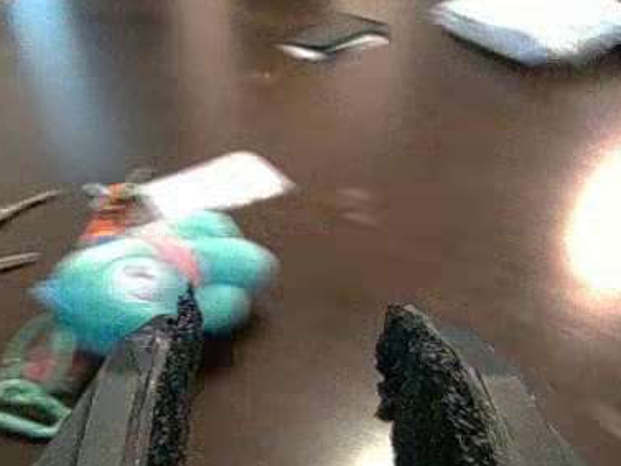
The spot at (32, 196) and the spot at (261, 433): distance?
A) 56 centimetres B) 82 centimetres C) 38 centimetres D) 25 centimetres

D)

Depth of the spot at (511, 46) from the viewer?
A) 30 centimetres B) 56 centimetres

B)

Report the point-to-point distance between the spot at (618, 443) and the spot at (134, 346).
A) 42 centimetres B) 155 centimetres C) 22 centimetres D) 81 centimetres

C)

How far is the spot at (216, 285) from where the picture was taken?
A) 29 centimetres B) 61 centimetres

A)

Give me the range from the camera to the spot at (134, 346).
A) 16 centimetres B) 9 centimetres

B)

